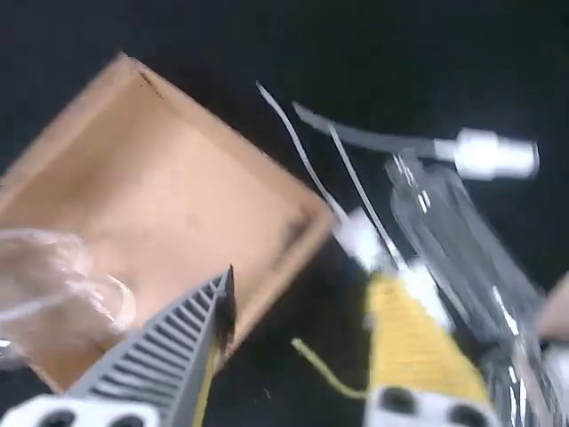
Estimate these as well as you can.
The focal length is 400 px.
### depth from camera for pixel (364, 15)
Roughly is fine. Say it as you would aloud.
twenty-nine centimetres

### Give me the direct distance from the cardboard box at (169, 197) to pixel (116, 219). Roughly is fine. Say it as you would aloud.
four centimetres

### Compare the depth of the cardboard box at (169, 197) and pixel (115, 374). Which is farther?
the cardboard box at (169, 197)

